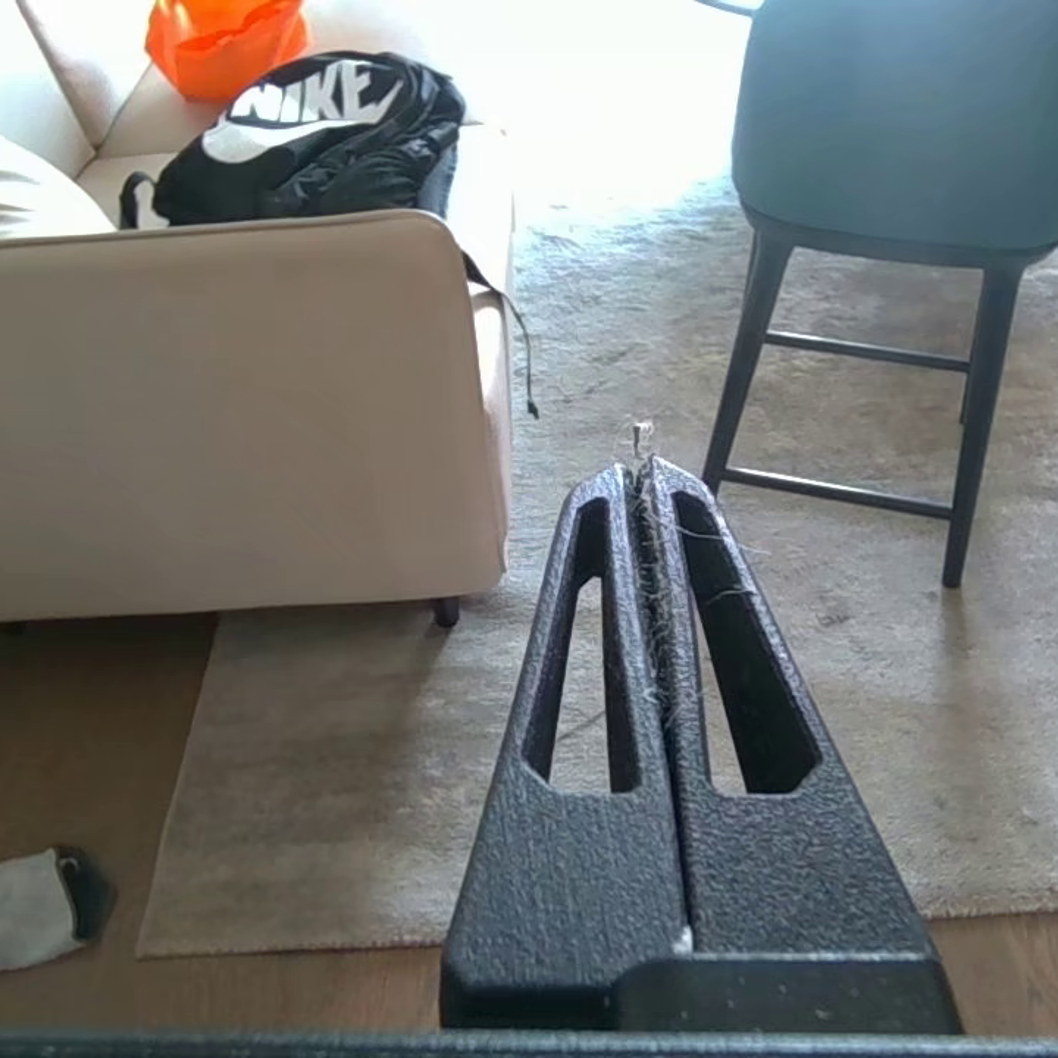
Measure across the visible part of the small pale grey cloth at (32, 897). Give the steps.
True size ≈ 12.5 cm
Endpoints: (21, 856), (50, 961)
Size in the image = sqrt((50 - 21)^2 + (961 - 856)^2) = 109 px
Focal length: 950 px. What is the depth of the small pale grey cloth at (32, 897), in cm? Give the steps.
Depth = focal length * true size / size in the image = 950 * 12.5 / 109 = 108.9 cm
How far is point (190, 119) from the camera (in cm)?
154.4
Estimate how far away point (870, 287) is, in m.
1.846
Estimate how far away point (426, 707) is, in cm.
126.8
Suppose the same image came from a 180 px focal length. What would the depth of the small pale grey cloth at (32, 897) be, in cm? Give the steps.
Depth = focal length * true size / size in the image = 180 * 12.5 / 109 = 20.6 cm
